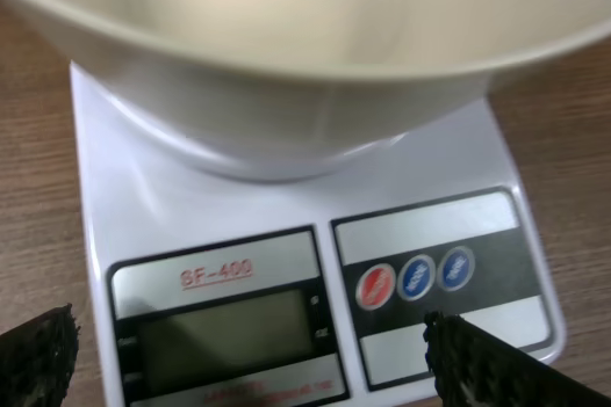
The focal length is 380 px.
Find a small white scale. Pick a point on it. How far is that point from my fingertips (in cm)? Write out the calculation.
Where the fingertips would meet: pixel (256, 332), depth ~ 9.5 cm
Small white scale: pixel (268, 283), depth ~ 12.0 cm
Forward = object depth - fingertip depth = 12.0 - 9.5 = 2.5 cm
Right of the fingertips ~ 0.4 cm
Down from the fingertips ~ -0.7 cm
Total distance = sqrt(forward**2 + right**2 + down**2) = sqrt(2.5**2 + 0.4**2 + (-0.7)**2) = 2.6 cm
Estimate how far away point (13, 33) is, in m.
0.165
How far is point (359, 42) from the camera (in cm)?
12.8
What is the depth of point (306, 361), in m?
0.117
